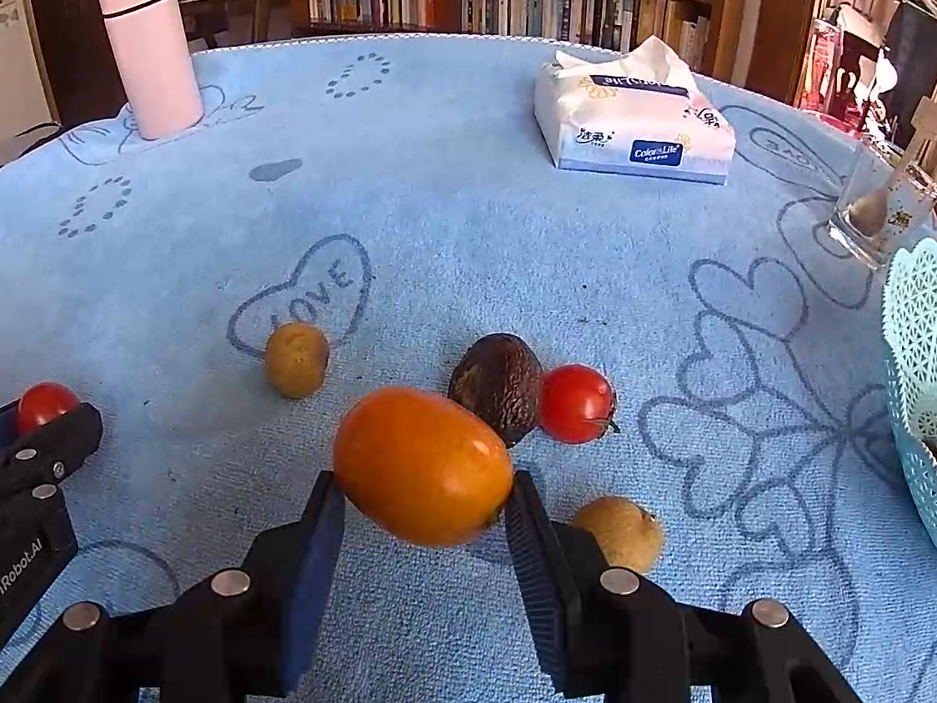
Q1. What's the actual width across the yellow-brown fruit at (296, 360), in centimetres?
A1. 2.4 centimetres

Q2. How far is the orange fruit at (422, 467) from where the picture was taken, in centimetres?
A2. 10.2 centimetres

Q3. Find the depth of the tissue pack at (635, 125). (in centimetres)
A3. 27.0 centimetres

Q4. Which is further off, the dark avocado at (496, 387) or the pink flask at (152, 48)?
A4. the pink flask

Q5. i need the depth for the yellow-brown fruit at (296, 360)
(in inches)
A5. 7.0 inches

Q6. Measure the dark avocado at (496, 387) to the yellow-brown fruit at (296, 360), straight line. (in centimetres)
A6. 7.1 centimetres

